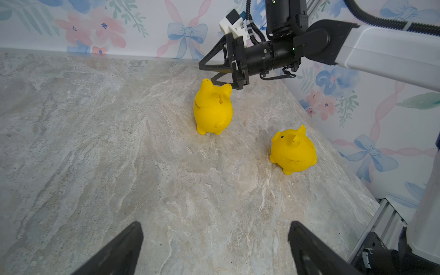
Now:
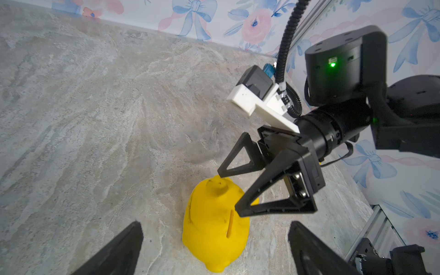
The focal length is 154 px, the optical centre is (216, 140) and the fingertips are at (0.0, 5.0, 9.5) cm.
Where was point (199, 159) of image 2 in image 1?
[200, 168]
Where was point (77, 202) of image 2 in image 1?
[96, 214]
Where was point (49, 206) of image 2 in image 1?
[74, 219]
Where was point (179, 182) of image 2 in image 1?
[183, 190]
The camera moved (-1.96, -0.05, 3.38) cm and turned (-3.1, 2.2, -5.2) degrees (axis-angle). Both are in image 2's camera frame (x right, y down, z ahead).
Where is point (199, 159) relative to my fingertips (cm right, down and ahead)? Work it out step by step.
Same point in image 1: (200, 168)
Lens distortion: small
Corrected for the turn = (200, 168) rotated by (3.1, -2.2, 5.2) degrees = (192, 158)
Shift in x = 192 - 199 = -7 px, too small to triangulate
Depth ~ 33.0 cm
Right of the camera ~ -3.8 cm
Down from the camera ~ 3.9 cm
From the fingertips = (right, down, depth) - fingertips = (-3.8, 3.9, 33.0) - (0.0, 5.0, 9.5) = (-3.8, -1.1, 23.5) cm
Would the fingertips close on that exact spot? no
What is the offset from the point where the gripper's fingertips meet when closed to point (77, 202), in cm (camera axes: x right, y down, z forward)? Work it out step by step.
Same point in image 1: (96, 214)
Lens distortion: small
Corrected for the turn = (96, 214) rotated by (3.1, -2.2, 5.2) degrees = (83, 195)
Shift in y = 195 - 202 = -7 px, too small to triangulate
Depth ~ 21.7 cm
Right of the camera ~ -19.8 cm
Down from the camera ~ 8.2 cm
From the fingertips = (right, down, depth) - fingertips = (-19.8, 8.2, 21.7) - (0.0, 5.0, 9.5) = (-19.8, 3.2, 12.2) cm
Would the fingertips close on that exact spot? no
